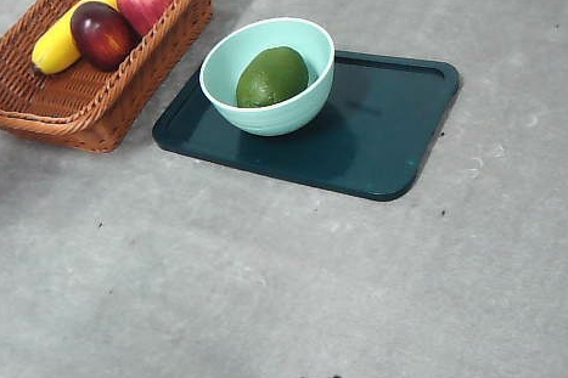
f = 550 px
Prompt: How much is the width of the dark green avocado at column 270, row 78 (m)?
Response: The dark green avocado at column 270, row 78: about 0.06 m.

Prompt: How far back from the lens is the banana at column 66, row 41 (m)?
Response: Looks like 0.58 m.

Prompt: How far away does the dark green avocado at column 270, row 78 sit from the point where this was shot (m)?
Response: 0.46 m or so.

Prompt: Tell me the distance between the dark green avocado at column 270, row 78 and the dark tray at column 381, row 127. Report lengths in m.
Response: I get 0.10 m.

